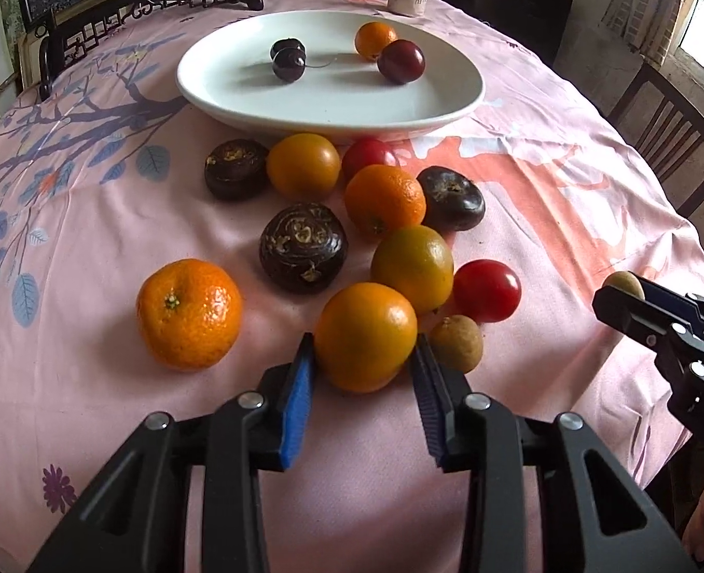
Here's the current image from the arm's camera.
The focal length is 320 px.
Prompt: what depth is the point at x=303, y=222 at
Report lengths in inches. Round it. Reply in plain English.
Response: Along the camera's viewing axis, the point at x=303, y=222 is 5 inches out.

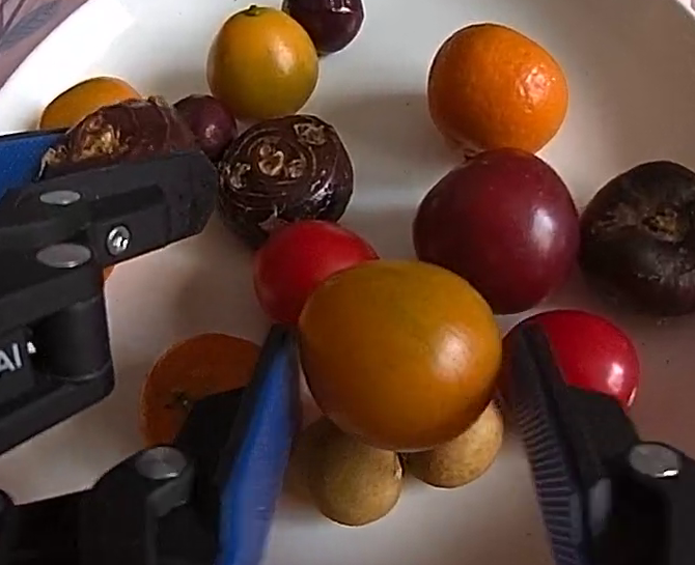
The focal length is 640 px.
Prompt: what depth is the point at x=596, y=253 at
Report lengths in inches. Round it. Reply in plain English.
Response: Along the camera's viewing axis, the point at x=596, y=253 is 6 inches out.

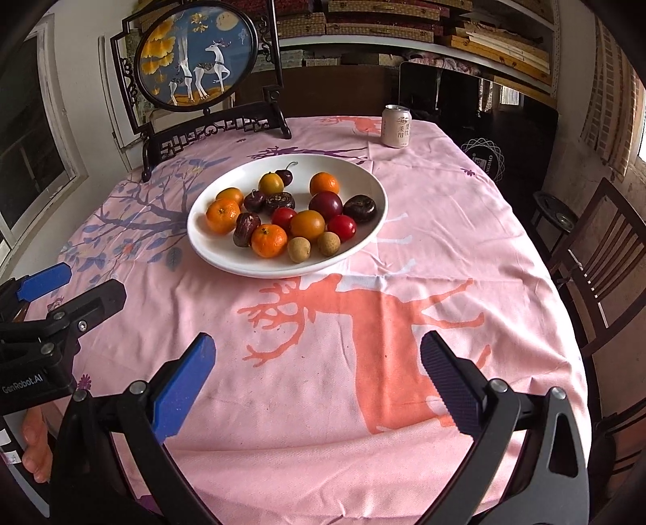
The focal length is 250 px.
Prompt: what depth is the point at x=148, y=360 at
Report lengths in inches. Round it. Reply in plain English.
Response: Along the camera's viewing axis, the point at x=148, y=360 is 8 inches out.

